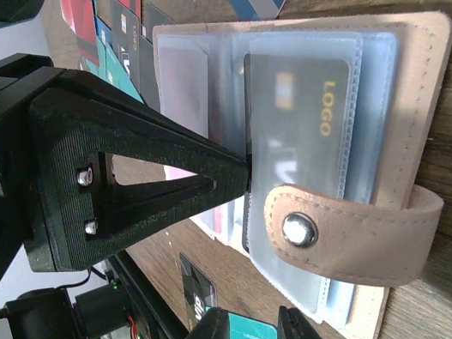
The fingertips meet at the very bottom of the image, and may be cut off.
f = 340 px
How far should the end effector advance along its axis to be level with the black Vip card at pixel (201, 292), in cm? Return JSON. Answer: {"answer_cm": 12.1}
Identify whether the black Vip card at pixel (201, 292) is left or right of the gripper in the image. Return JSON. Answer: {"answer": "left"}
